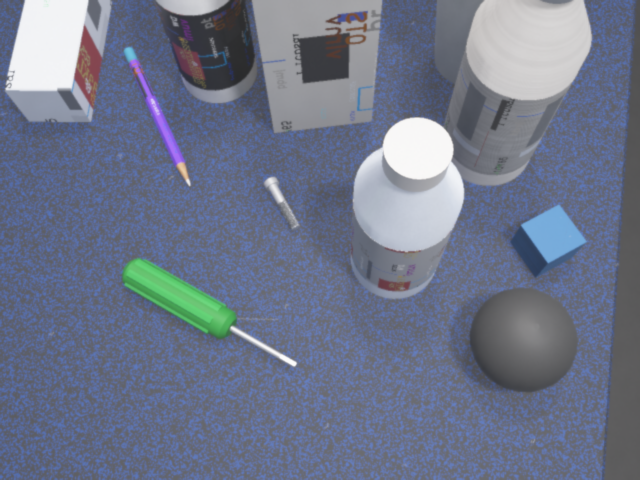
What's the spatial distance between the screwdriver located at column 187, row 303 and the ball located at column 523, row 339? Answer in centimeters. Number only.
Answer: 18.8
Find the distance between the bolt located at column 281, row 202 and the cube located at column 547, row 241. Answer in centimeters. Number only.
Answer: 16.3
Which of the ball located at column 523, row 339 and the bolt located at column 281, row 202 is at the front, depth-wise?
Answer: ball
What distance is the cube located at column 547, row 241 from the camera at? Answer in centimeters. Number only.
Answer: 39.5
Depth estimate for the screwdriver located at column 187, row 303, please. Answer in centimeters. Number only.
Answer: 39.4
What's the z-distance of the point at column 260, row 69 from the camera? Answer in centimeters. Number only.
Answer: 47.6
please estimate depth for the point at column 290, row 16
Answer in centimeters. Number only.
Answer: 35.2
Say whether the point at column 435, row 207 sits closer to the lens than the point at column 72, row 343 does.
Answer: yes
